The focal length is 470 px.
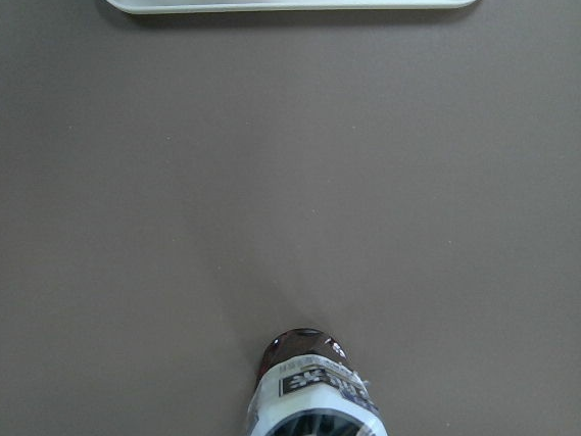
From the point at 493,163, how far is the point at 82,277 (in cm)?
31.8

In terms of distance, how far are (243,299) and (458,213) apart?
0.562ft

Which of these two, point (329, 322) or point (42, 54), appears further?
point (42, 54)

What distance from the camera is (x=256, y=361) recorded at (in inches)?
13.45

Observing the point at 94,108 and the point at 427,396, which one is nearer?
the point at 427,396

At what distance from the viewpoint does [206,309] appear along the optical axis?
1.135 ft

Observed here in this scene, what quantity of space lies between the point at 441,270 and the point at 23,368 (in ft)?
1.033

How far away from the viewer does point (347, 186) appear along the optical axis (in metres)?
0.353

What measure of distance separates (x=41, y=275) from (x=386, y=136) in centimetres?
27.8

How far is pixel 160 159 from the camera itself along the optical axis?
35.7 centimetres

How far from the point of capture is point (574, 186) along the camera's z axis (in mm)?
350

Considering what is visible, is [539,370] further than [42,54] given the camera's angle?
No

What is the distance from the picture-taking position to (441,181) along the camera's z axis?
0.352 m

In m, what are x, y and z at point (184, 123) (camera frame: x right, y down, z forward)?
(-0.081, -0.072, 0.360)

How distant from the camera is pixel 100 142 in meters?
0.359

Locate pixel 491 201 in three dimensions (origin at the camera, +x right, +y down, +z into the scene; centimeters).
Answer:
(14.9, -1.2, 35.0)

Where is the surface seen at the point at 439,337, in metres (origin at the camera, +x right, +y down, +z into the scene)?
(0.108, 0.087, 0.341)

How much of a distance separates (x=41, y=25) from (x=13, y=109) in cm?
7.0

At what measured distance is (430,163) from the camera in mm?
354

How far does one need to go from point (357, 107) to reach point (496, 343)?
0.201 meters

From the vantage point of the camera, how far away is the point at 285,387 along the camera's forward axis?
8.77 inches
